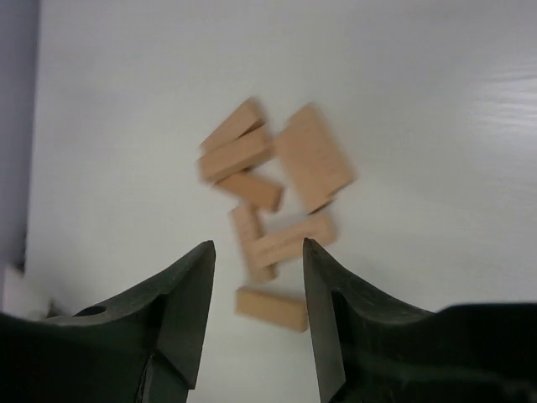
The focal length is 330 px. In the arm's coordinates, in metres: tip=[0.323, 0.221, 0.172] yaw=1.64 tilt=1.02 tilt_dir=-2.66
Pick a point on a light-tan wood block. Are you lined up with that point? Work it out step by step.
Light-tan wood block: at (250, 150)
Going straight down, the gripper lands at: (361, 230)
Error right in the image ≈ -0.098 m
Error up in the image ≈ 0.074 m
Image right, in the arm's axes = (cos(yaw), sin(yaw)) = (cos(1.64), sin(1.64)) = (-0.069, 0.998)
Image up, in the arm's axes = (-sin(yaw), cos(yaw)) = (-0.998, -0.069)
Move = error right × image right + error up × image up = -0.098 × (-0.069, 0.998) + 0.074 × (-0.998, -0.069) = (-0.067, -0.103) m
New position = tip + move = (0.323, 0.221) + (-0.067, -0.103) = (0.256, 0.118) m
Length of the move = √((-0.067)² + (-0.103)²) = 0.123 m
Lined up (within 0.02 m)? 0.123 ≥ 0.02, so no
